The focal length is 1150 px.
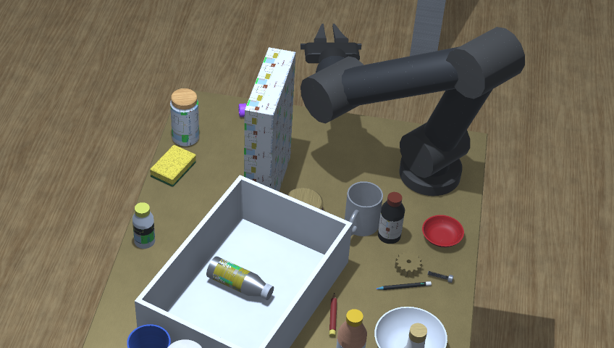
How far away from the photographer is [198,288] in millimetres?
2303

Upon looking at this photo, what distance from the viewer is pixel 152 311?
211.8cm

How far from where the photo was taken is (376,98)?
7.695 feet

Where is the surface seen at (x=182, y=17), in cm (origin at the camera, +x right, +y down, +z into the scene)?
(-48.1, -60.4, 443.4)

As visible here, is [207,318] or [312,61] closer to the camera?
[207,318]

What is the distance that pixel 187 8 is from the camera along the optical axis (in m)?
4.474

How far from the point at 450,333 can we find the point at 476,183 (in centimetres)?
42.7

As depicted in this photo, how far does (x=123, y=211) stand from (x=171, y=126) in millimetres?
1206

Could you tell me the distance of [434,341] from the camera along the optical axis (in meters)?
2.226

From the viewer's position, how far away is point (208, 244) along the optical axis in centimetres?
232.8

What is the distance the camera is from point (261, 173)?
2.348 meters

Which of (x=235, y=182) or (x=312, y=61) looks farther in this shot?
(x=312, y=61)

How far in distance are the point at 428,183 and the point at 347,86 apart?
30.2cm

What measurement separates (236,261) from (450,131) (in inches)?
20.29

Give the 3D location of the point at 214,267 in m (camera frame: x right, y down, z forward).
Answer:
(-0.184, 0.186, 2.288)

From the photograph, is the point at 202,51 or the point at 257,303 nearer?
the point at 257,303

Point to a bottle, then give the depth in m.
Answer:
[392,219], 2.359 m

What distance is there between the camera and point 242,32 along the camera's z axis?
4.383m

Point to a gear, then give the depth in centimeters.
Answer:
[408, 264], 235.2 centimeters
